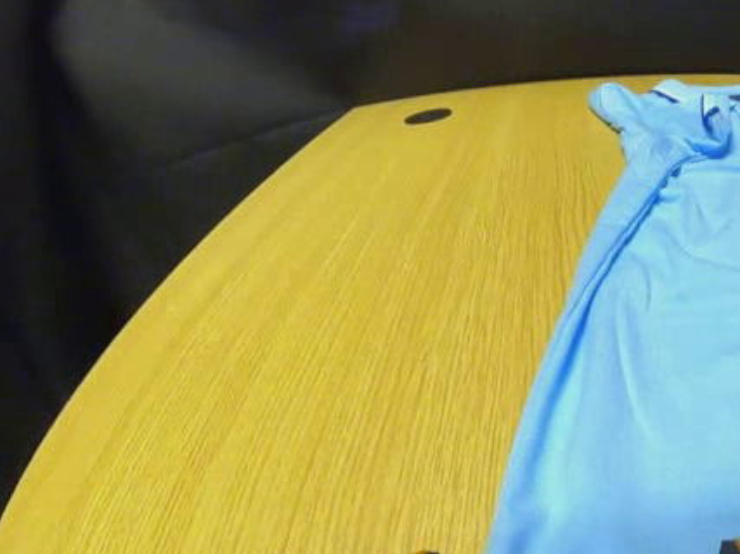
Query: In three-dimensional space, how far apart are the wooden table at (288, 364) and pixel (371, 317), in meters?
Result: Just about 0.049 meters.
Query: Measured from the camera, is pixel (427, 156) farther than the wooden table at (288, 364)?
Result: Yes.
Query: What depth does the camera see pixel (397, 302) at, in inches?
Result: I'd estimate 11.1 inches.
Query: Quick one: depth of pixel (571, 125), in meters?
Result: The depth is 0.461 meters.
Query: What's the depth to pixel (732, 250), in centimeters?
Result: Maybe 23.4 centimeters.
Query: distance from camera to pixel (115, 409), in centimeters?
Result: It's about 28.2 centimeters away.
